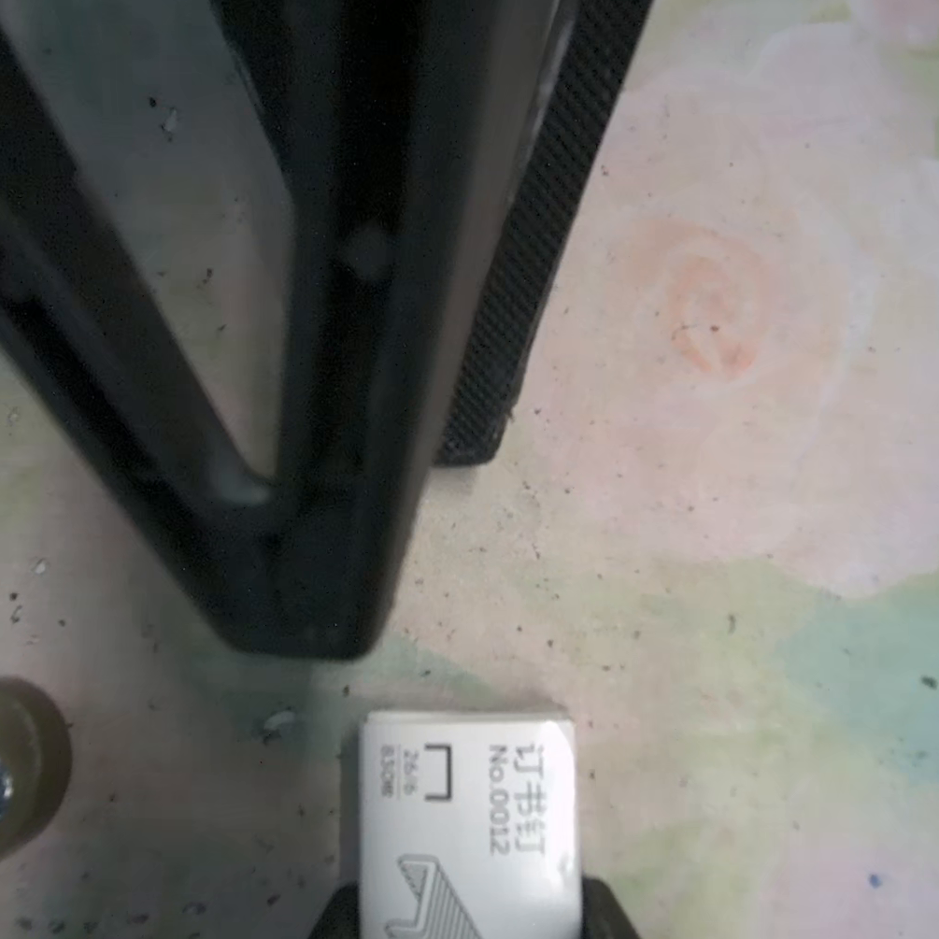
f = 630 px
Query: From the wrist camera view, how far is the white box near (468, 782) from the fingertips? Round it.
Result: 2 centimetres.
